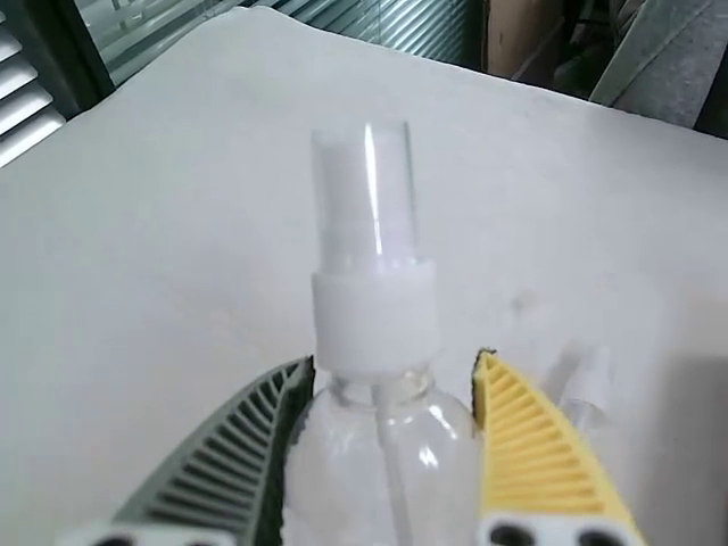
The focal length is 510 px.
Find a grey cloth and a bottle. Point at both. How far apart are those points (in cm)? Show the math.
Grey cloth: pixel (661, 73), depth ~ 39.3 cm
Bottle: pixel (382, 461), depth ~ 12.3 cm
Offset across the image ~ 29.8 cm
Depth offset = 39.3 - 12.3 = 27.0 cm
Distance = sqrt(offset across the image**2 + depth offset**2) = sqrt(29.8**2 + 27.0**2) = 40.2 cm
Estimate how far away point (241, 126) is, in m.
0.441
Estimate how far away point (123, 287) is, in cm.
33.9
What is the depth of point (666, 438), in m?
0.254
